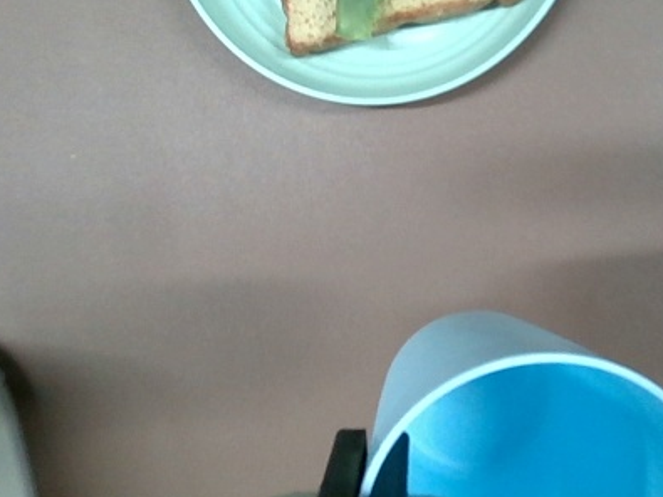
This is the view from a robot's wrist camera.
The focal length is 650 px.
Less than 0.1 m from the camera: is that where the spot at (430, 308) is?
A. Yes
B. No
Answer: B.
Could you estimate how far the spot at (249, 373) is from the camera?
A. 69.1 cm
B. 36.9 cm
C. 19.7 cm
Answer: B.
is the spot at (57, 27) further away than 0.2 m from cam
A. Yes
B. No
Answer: A.
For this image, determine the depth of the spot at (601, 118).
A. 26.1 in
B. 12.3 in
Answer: B.
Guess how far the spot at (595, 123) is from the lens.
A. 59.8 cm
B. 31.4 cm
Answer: B.
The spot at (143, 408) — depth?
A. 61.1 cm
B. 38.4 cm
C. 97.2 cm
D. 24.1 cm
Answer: B.
